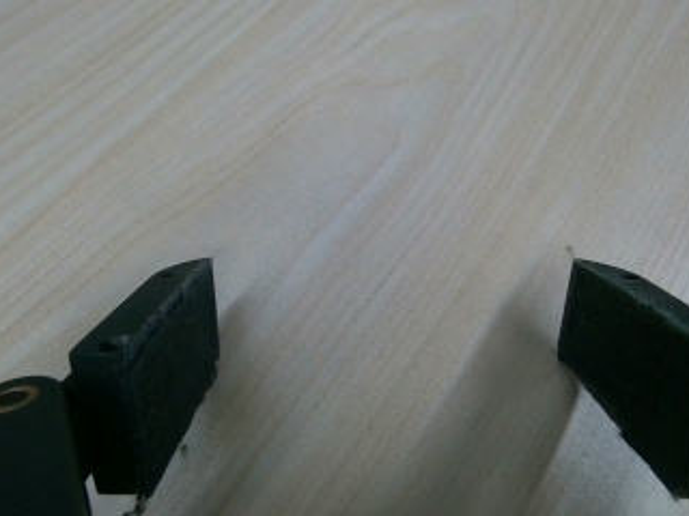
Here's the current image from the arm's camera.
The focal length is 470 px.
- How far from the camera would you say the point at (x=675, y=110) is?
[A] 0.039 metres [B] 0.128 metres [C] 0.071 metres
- [B]
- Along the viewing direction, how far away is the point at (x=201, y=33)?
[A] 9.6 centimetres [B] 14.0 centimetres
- [B]
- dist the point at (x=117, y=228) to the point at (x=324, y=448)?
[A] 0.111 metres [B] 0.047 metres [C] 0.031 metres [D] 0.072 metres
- [D]
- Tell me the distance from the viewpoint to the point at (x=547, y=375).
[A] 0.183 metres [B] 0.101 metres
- [B]
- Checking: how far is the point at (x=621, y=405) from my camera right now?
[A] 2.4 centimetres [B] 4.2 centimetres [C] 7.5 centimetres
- [C]
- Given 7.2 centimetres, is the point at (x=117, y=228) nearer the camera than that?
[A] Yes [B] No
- [B]
